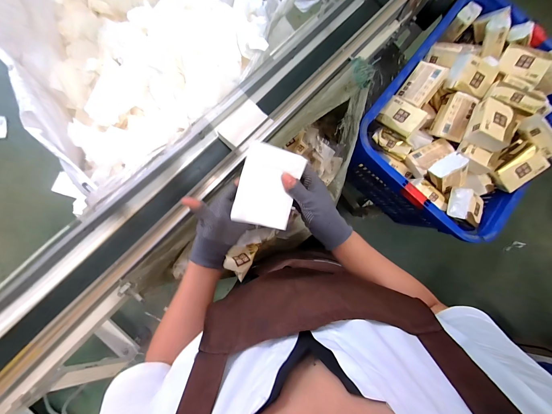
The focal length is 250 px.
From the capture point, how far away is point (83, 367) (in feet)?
2.976

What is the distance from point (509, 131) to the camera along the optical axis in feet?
2.160

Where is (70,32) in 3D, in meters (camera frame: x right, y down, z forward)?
(-0.850, -0.724, 1.038)

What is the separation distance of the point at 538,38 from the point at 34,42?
5.624 ft

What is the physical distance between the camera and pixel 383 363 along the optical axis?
0.738 feet

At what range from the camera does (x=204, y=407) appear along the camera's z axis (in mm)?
220

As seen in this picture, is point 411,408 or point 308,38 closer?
point 411,408

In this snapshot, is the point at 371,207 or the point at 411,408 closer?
the point at 411,408

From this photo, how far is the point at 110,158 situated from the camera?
936 millimetres

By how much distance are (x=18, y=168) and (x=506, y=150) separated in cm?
247.6

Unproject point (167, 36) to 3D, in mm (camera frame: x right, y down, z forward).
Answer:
(-374, -587, 865)

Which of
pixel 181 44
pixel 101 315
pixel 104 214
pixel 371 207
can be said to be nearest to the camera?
pixel 104 214

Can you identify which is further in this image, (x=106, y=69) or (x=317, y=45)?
(x=106, y=69)

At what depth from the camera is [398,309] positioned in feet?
0.957

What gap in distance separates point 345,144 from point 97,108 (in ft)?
2.963

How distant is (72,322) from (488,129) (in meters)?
1.051

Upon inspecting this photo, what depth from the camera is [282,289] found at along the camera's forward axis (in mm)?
316

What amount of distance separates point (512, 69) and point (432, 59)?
216mm

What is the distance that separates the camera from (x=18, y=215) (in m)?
1.717

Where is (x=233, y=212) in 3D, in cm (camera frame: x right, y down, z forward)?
(-6.4, 0.8, 37.9)

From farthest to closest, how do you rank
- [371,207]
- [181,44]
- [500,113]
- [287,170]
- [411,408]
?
[371,207] > [181,44] > [500,113] > [287,170] > [411,408]

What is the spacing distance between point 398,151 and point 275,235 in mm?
442

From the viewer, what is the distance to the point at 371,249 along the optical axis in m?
0.410
